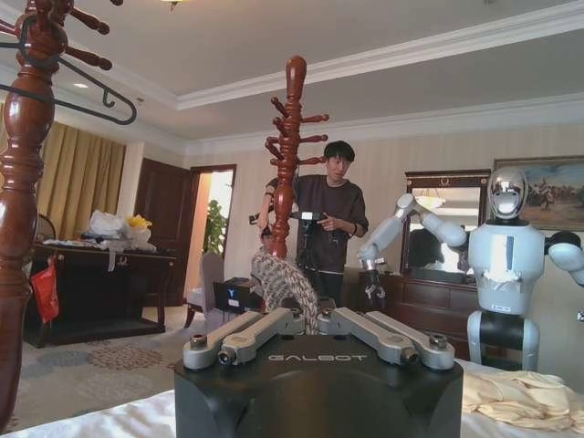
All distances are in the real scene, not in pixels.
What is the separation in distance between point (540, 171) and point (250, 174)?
319.3 centimetres

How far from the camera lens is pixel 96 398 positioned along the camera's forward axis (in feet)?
6.761

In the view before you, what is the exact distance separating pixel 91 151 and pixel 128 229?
7.914ft

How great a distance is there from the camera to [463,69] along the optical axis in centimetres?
270.2

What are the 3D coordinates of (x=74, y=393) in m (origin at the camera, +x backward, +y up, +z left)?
(-2.081, -1.012, 1.253)

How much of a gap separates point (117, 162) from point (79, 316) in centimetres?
285.9

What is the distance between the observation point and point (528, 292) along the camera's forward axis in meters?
1.483

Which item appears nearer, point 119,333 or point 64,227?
point 119,333

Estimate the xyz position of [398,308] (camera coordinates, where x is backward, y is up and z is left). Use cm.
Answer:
(-301.4, -73.7, -93.3)

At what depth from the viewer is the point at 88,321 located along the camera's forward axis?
11.224ft

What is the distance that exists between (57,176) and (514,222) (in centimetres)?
526.3

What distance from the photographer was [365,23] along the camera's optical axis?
2.493 metres

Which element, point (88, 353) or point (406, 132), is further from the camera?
point (406, 132)

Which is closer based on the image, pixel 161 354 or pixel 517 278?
pixel 517 278

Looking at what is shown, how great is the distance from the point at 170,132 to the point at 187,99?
4.059 feet

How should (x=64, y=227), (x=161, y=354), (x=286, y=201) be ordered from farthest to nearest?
(x=64, y=227)
(x=161, y=354)
(x=286, y=201)

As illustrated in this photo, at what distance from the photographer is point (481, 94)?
10.010 ft

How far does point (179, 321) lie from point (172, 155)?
250.1 cm

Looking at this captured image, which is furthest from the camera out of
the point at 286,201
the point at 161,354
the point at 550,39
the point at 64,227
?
the point at 64,227

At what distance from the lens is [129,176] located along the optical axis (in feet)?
16.553

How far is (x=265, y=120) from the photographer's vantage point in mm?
4291

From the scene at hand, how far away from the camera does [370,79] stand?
3007 millimetres

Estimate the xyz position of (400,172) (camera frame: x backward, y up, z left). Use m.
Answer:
(-3.644, 0.508, -1.146)
